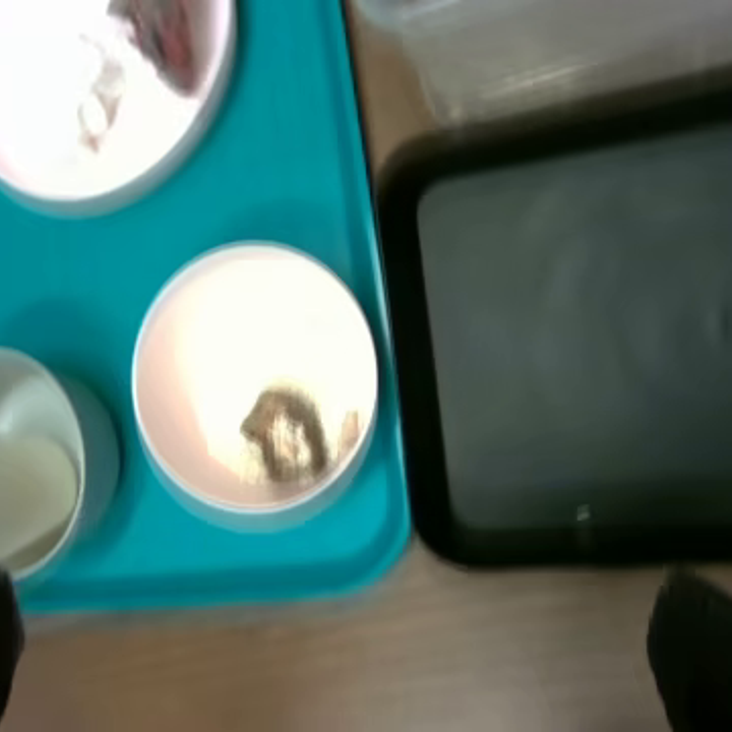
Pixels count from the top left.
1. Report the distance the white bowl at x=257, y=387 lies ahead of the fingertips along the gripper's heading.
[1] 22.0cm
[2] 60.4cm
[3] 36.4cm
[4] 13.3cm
[1]
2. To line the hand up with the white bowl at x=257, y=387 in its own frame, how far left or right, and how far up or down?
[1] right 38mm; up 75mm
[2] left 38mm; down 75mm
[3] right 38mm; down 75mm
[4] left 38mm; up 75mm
[2]
